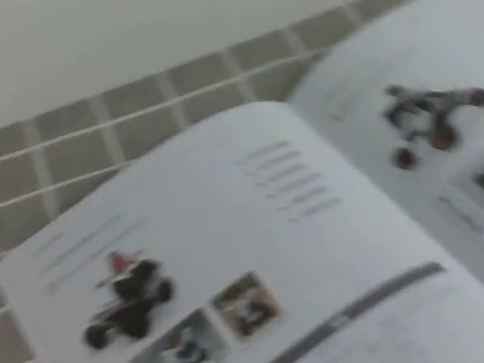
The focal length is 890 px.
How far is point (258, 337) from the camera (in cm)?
46.2
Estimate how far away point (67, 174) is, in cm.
57.9
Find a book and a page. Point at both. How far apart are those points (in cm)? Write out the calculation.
Book: at (317, 256), depth: about 48.7 cm
Page: at (239, 278), depth: about 48.7 cm
Difference in the image plane: about 4.4 cm
Depth difference = 48.7 - 48.7 = 0.0 cm
Total distance = sqrt(difference in the image plane^2 + depth difference^2) = sqrt(4.4^2 + 0.0^2) = 4.4 cm
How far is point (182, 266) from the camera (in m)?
0.501
